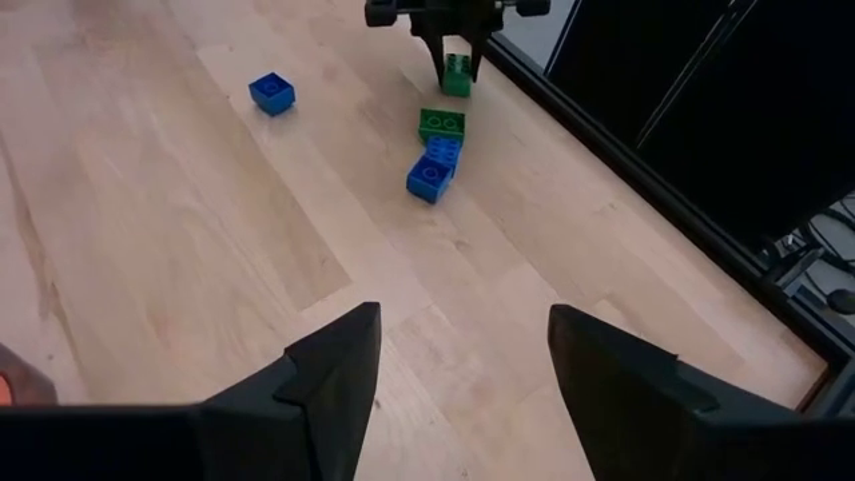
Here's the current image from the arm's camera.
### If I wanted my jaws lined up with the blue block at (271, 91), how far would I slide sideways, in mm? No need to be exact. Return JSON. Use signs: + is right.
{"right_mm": -169}

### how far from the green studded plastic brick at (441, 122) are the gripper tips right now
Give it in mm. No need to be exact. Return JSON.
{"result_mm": 365}

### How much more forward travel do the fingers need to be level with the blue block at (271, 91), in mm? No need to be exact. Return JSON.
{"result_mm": 360}

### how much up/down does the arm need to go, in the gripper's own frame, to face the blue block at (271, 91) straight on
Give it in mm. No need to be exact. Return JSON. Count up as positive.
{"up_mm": 47}

